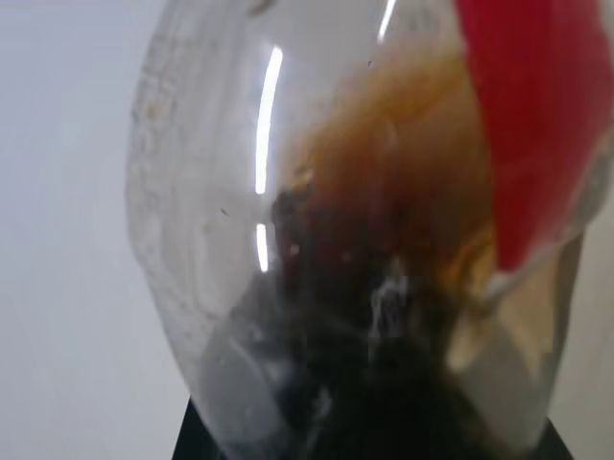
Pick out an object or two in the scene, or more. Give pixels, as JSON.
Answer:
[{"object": "dark drink", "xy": [383, 315]}]

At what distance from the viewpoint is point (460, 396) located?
0.228ft

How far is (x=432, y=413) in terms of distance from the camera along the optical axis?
0.072m
